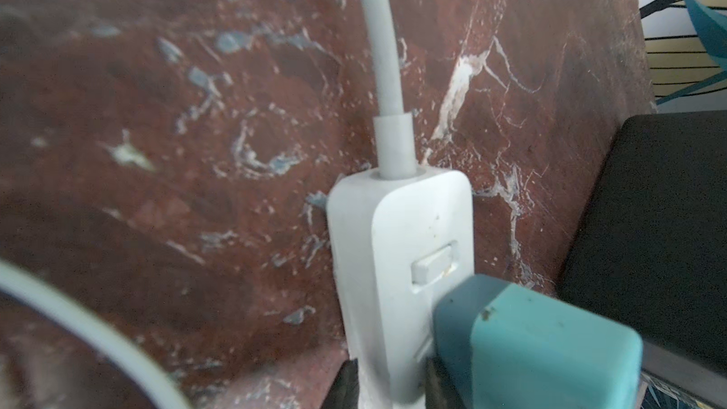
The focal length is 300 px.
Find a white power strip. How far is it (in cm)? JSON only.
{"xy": [392, 258], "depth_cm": 7.8}
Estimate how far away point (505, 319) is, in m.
0.080
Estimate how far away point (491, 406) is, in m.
0.081
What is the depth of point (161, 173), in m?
0.069
